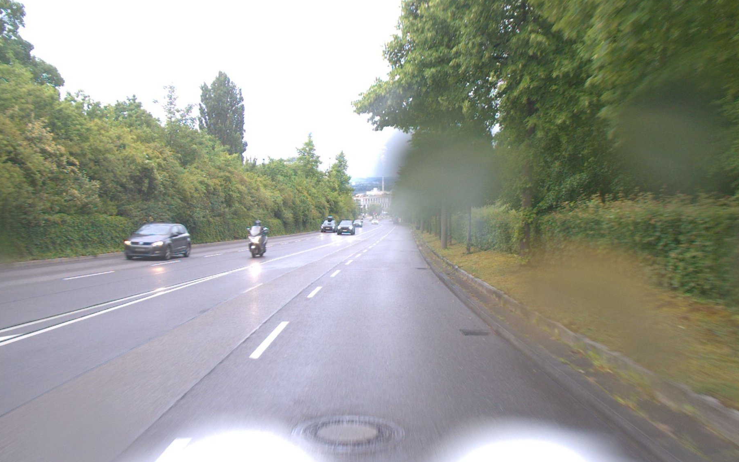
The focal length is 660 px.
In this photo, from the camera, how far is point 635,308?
8.07 m

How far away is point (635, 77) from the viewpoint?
6765mm

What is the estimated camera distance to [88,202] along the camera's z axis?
1051 inches

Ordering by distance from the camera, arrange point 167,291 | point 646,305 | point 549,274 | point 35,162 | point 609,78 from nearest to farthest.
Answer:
point 609,78
point 646,305
point 549,274
point 167,291
point 35,162

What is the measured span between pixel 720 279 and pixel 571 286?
370cm

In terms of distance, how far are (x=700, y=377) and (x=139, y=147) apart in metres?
35.3

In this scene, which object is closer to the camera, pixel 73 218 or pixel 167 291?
pixel 167 291

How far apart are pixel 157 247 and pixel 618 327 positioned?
71.6 feet

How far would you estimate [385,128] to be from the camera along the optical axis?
54.1 ft

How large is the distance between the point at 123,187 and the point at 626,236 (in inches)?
1072

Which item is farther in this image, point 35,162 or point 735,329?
point 35,162

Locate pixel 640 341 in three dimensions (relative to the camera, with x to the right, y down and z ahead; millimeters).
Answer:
(2687, 1045, 6496)

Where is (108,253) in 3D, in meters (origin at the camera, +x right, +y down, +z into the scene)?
(-10.77, 0.88, 27.23)

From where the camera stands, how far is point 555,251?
48.2 feet

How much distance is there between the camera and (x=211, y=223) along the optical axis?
43.1 meters

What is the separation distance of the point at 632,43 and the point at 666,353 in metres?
2.65

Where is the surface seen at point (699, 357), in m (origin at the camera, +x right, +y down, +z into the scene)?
(2.84, 1.04, 5.64)

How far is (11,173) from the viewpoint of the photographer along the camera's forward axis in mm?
21475

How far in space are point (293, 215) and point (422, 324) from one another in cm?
6581

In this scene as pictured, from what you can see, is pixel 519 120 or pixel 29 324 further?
pixel 519 120

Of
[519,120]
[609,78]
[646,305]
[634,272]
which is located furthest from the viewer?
[519,120]

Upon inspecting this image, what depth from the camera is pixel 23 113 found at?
26853 mm

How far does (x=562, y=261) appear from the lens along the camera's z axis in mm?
14143
